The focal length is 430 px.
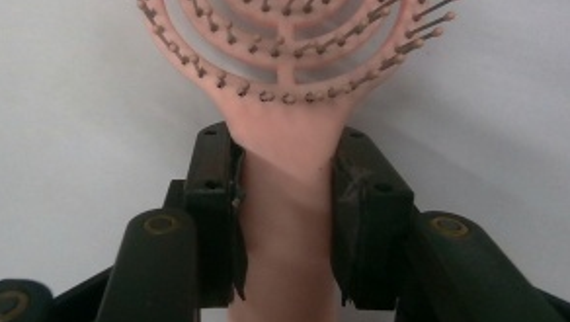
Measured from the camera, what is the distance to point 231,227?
74mm

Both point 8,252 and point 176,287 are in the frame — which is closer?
point 176,287

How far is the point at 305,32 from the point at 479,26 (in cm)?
7.9

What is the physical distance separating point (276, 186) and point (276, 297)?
0.071 ft

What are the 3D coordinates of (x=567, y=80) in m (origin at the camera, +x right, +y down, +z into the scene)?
(0.084, -0.024, 0.136)

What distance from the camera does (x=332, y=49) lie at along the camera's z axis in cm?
8.1

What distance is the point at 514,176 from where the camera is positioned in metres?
0.14

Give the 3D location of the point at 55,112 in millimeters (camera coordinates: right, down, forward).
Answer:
(-77, -16, 134)

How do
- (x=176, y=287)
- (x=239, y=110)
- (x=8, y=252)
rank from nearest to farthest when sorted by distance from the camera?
(x=176, y=287)
(x=239, y=110)
(x=8, y=252)

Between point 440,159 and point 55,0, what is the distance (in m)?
0.14

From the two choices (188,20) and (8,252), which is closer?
(188,20)

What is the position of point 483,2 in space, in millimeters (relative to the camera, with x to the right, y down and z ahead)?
(61, -49, 136)

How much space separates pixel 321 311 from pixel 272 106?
41 millimetres

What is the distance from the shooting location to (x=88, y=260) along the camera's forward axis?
0.13m

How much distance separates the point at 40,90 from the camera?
0.438 ft

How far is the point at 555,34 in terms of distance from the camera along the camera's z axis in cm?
13.6

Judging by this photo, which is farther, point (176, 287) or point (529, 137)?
point (529, 137)

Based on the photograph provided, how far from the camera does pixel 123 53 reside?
13.4 cm

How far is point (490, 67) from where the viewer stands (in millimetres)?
136

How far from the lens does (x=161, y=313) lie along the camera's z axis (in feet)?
0.17

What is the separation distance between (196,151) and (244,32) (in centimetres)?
2.6

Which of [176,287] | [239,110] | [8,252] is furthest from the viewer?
[8,252]
